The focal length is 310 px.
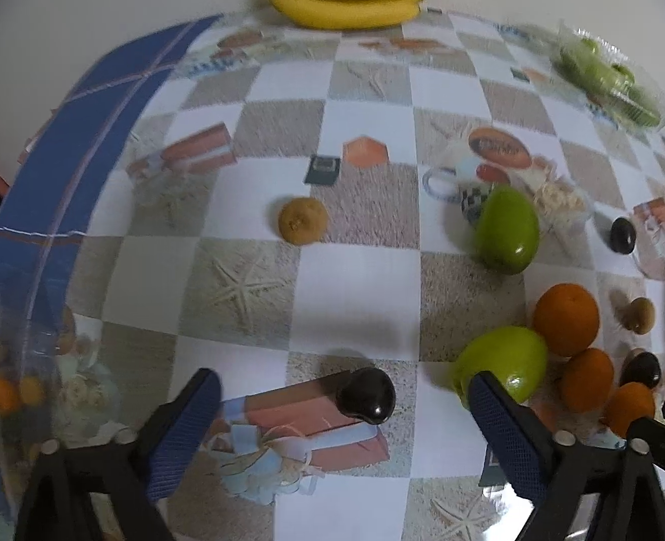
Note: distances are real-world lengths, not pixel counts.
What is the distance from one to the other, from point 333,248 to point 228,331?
0.075 metres

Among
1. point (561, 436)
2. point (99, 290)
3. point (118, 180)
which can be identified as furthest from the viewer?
point (118, 180)

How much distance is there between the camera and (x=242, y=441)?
0.138 m

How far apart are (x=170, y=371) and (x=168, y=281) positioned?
0.055 m

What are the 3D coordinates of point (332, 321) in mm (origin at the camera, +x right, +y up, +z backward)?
(0, -27, -160)

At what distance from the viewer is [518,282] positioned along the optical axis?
162 millimetres

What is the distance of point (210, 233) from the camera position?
0.601 feet

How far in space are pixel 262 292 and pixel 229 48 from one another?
289 millimetres

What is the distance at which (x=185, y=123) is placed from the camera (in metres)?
0.223

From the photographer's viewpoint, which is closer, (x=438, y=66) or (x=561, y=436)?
(x=561, y=436)

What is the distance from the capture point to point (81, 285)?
0.177m

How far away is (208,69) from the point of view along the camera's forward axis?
0.253 m

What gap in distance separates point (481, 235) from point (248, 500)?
19.0 centimetres

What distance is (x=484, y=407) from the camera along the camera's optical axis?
8.9 cm

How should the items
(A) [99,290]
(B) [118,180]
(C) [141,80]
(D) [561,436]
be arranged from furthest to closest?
1. (C) [141,80]
2. (B) [118,180]
3. (A) [99,290]
4. (D) [561,436]

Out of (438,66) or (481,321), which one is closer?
(481,321)

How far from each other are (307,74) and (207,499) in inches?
12.63

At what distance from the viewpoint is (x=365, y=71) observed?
0.761ft

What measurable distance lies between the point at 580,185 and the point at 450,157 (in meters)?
0.120

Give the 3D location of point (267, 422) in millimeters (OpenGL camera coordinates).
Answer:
(-34, -77, -142)

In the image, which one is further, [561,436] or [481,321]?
[481,321]

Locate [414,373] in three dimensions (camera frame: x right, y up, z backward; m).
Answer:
(0.042, -0.052, -0.148)

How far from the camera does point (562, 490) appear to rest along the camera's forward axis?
4.1 centimetres
